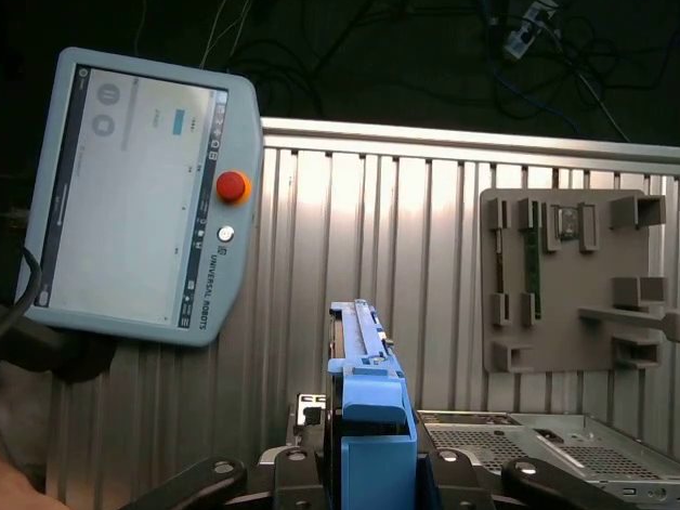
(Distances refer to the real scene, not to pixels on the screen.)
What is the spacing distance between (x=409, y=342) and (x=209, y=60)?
1.192 m

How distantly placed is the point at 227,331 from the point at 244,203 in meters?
0.147

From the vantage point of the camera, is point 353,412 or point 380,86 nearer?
point 353,412

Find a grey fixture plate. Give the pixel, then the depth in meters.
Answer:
(576, 280), 0.509 meters

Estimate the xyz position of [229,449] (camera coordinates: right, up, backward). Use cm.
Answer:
(-12.6, -22.1, -47.9)

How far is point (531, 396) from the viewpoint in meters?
0.508

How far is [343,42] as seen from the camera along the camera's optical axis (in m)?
1.353

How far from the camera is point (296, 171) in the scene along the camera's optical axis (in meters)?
0.500

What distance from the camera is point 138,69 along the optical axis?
1.507 ft

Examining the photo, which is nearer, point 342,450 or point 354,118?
point 342,450

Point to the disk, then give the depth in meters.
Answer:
(370,429), 0.115 meters

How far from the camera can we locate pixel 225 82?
464mm

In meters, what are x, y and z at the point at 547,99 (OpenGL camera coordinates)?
(0.678, 0.510, -1.399)

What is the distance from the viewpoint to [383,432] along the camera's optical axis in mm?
116

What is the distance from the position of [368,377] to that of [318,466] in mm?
27

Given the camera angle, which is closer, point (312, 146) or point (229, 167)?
point (229, 167)

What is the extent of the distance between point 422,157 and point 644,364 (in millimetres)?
345

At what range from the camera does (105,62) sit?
0.457 meters

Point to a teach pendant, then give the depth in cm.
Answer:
(133,201), 45.5 cm

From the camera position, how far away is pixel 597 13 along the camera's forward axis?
4.646ft
